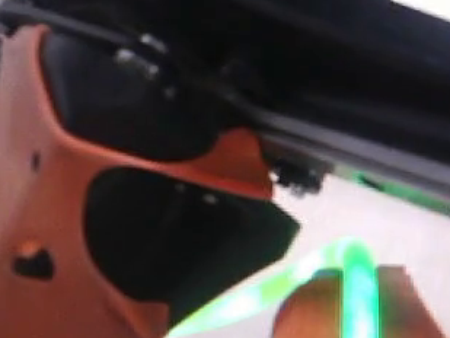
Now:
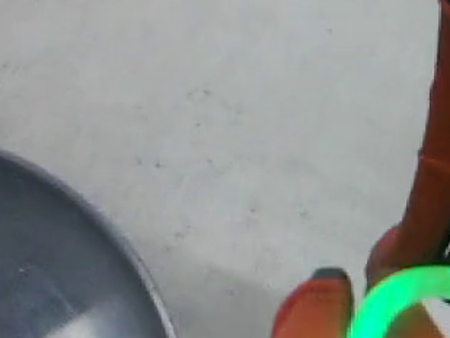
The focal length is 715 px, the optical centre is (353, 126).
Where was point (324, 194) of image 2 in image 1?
out of view
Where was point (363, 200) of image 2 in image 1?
out of view
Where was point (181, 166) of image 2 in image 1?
out of view
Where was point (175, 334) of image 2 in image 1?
out of view
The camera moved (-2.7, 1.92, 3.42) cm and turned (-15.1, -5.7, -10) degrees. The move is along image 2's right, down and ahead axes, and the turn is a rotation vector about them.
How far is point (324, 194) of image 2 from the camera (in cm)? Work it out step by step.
In image 1: out of view, so can't triangulate
Depth by eye ≈ 30.0 cm
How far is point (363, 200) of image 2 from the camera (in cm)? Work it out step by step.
In image 1: out of view, so can't triangulate
Depth by eye ≈ 30.2 cm
